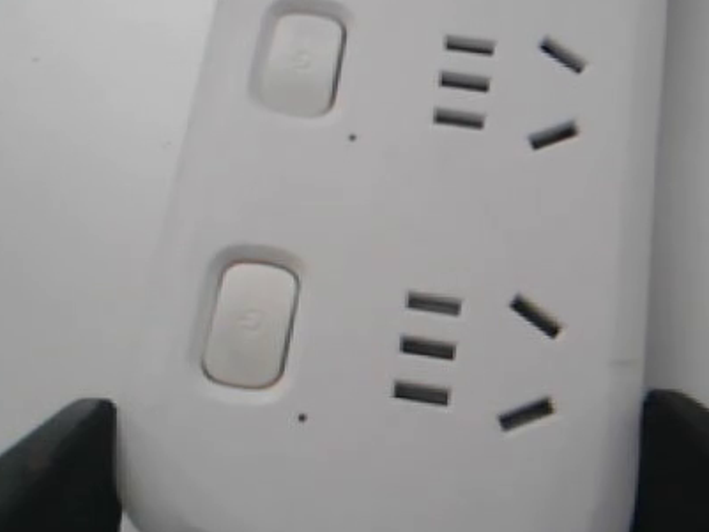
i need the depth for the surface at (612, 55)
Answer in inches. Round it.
5
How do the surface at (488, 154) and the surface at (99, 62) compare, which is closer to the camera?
surface at (488, 154)
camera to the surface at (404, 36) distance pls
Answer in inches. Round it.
5
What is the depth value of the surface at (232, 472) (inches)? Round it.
4
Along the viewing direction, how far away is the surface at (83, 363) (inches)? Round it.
6
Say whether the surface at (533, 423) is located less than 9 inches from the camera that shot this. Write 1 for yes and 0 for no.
1
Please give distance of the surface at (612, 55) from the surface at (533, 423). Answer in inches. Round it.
2
